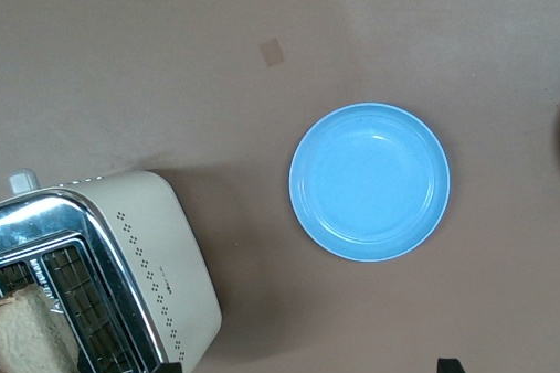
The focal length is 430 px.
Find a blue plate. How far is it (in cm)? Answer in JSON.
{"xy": [370, 172], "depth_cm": 54.3}
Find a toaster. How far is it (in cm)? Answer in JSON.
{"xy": [107, 244], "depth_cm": 39.1}
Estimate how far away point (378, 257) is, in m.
0.555
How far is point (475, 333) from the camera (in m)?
0.588
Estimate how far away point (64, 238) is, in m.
0.387
